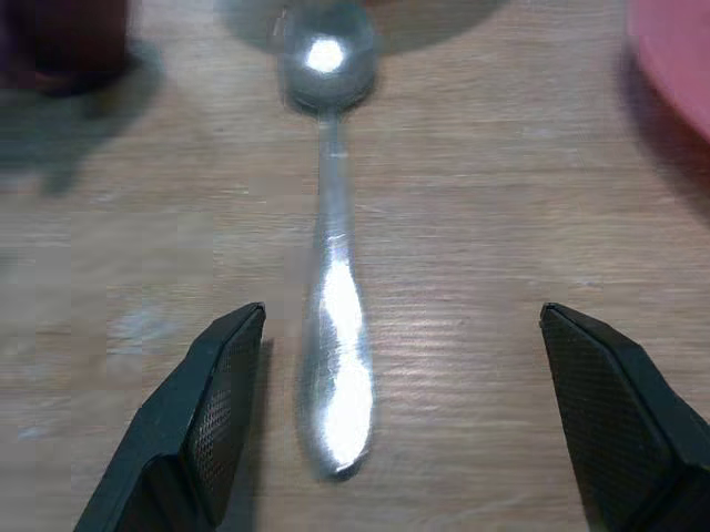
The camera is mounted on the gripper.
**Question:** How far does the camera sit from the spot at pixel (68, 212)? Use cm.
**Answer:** 13.5cm

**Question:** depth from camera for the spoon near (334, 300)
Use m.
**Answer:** 0.112m

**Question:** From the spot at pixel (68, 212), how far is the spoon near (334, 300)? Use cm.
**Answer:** 8.8cm

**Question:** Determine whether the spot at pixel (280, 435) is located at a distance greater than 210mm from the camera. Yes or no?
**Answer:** No

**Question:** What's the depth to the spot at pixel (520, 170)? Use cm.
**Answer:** 12.9cm

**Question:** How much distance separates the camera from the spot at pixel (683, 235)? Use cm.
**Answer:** 11.5cm

